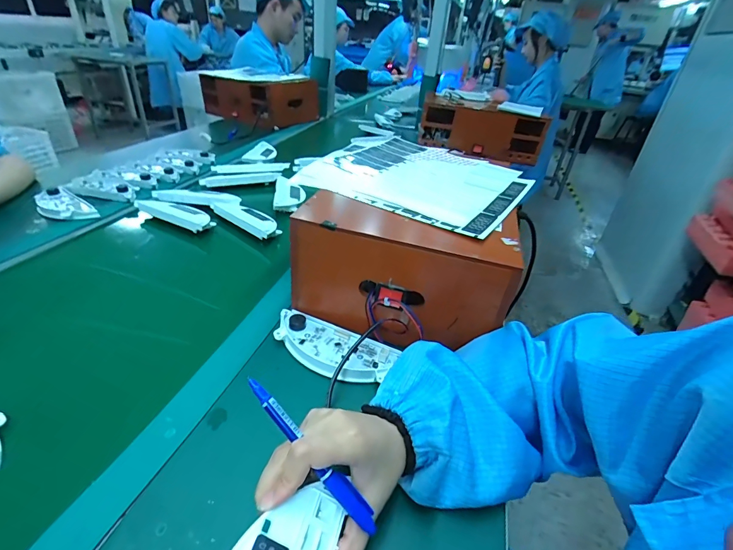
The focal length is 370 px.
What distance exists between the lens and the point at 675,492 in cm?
22.5

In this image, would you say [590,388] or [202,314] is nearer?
[590,388]

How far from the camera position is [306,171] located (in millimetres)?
543

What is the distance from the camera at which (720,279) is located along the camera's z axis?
1406 millimetres

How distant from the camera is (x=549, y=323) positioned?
1.87m

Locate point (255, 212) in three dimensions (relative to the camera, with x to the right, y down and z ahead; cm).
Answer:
(-22.3, -12.4, 74.2)

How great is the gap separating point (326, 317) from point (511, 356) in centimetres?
24.1

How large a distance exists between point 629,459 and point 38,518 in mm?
939

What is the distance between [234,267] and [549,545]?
1.09 metres

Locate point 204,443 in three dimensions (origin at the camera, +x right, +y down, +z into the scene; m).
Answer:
(-0.154, 0.159, 0.351)

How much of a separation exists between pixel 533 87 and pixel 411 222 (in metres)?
2.17

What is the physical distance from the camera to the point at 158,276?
587 mm

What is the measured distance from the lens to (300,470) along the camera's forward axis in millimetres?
243

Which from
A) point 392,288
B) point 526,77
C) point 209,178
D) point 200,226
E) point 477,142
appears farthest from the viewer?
point 526,77

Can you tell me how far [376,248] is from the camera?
0.44 metres

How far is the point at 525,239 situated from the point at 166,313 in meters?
0.61

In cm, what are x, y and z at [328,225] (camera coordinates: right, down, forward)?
(-4.3, -5.6, 41.6)

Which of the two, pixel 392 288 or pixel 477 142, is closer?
pixel 392 288

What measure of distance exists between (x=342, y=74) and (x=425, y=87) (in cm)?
114.5

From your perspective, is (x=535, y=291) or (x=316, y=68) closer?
(x=316, y=68)

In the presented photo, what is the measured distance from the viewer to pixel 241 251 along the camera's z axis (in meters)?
0.69

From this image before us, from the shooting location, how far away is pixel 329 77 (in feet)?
5.14

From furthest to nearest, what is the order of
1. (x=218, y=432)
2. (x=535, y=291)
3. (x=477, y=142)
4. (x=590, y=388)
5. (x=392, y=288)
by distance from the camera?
(x=535, y=291), (x=477, y=142), (x=392, y=288), (x=218, y=432), (x=590, y=388)
